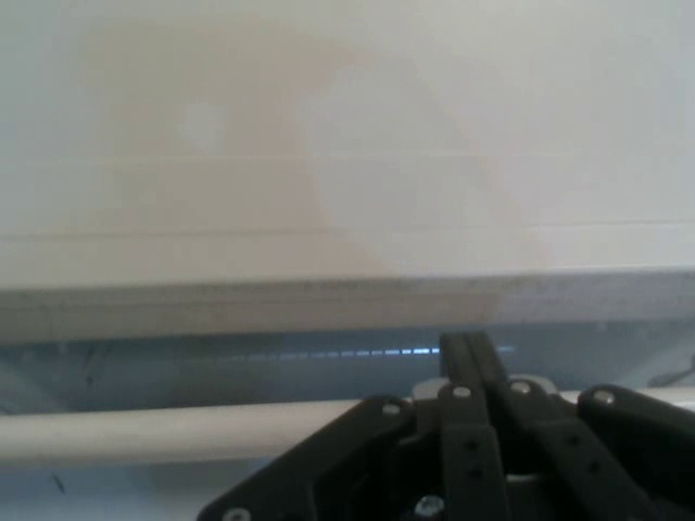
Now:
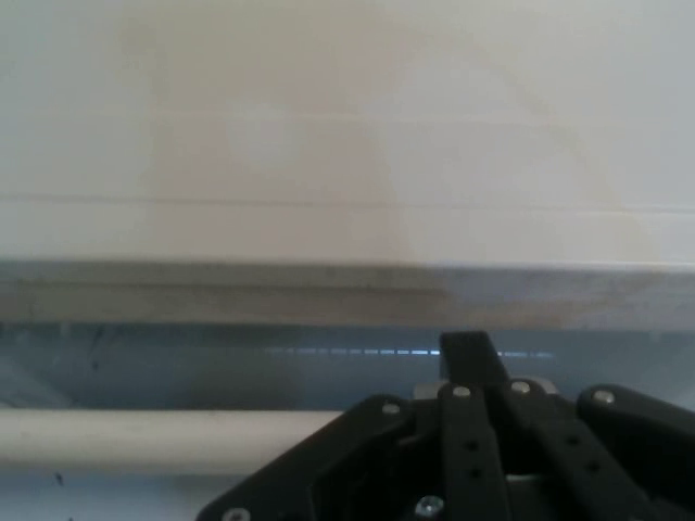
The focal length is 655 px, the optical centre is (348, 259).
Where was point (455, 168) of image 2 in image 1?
[403, 195]
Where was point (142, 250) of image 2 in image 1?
[145, 276]
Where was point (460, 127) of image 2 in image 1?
[406, 161]
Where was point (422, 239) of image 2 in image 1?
[379, 256]
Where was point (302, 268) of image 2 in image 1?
[280, 285]
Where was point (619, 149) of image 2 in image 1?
[537, 173]
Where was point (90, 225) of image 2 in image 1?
[100, 257]
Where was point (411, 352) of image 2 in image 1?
[382, 352]
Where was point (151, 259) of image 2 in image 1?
[153, 284]
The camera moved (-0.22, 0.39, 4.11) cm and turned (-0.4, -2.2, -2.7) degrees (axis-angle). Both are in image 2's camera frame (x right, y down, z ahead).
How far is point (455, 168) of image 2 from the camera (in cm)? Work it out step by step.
Same point in image 1: (403, 195)
Lens distortion: small
Without the rotation = (403, 195) rotated by (0.4, 2.2, 2.7) degrees = (432, 193)
Disparity in y = 193 - 168 = 25 px
Pixels from centre = 193 - 259 = -66 px
Depth = (focal length · move down - pixels from centre · move ahead) / disparity = (655 · 0.39 - (-66) · 4.11) / 25 = (255.45 - (-271.26)) / 25 = 526.71 / 25 = 21.1 cm
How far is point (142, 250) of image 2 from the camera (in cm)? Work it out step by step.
Same point in image 1: (145, 276)
Lens distortion: small
Without the rotation = (145, 276) rotated by (0.4, 2.2, 2.7) degrees = (172, 262)
Disparity in x = 172 - 142 = 30 px
Pixels from centre = 172 - 348 = -176 px
Depth = (focal length · move right - pixels from centre · move ahead) / disparity = (655 · (-0.22) - (-176) · 4.11) / 30 = (-144.1 - (-723.36)) / 30 = 579.26 / 30 = 19.3 cm
